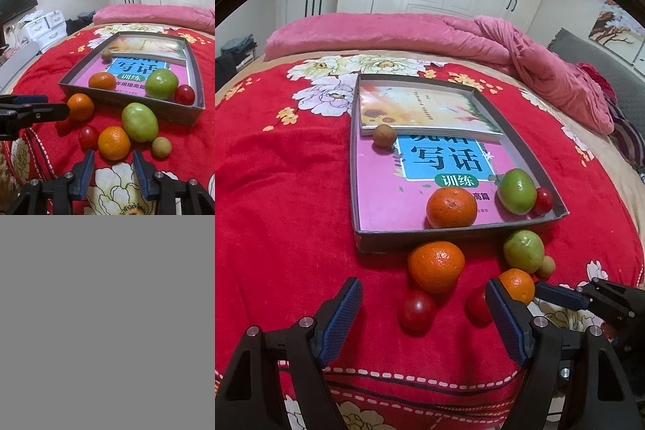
<question>Which is closest to the camera between the small tan fruit at pixel <161, 147> and the grey tray at pixel <198, 74>?
Options: the small tan fruit | the grey tray</question>
<answer>the small tan fruit</answer>
<question>Next, the distance between the small tan fruit at pixel <161, 147> and the loose green fruit at pixel <140, 122>.
Options: 0.060 m | 0.023 m | 0.037 m</question>
<answer>0.037 m</answer>
<question>Identify whichever of pixel <64, 113> and pixel <31, 170> lies farther from the camera.
Options: pixel <64, 113> | pixel <31, 170></question>
<answer>pixel <31, 170></answer>
<question>Out of the loose green fruit at pixel <140, 122> and pixel <191, 79>, which is closer in?
Options: pixel <191, 79> | the loose green fruit at pixel <140, 122></question>
<answer>the loose green fruit at pixel <140, 122></answer>
<question>Report the depth value at pixel <116, 136>.
Options: 0.123 m | 0.218 m</question>
<answer>0.123 m</answer>
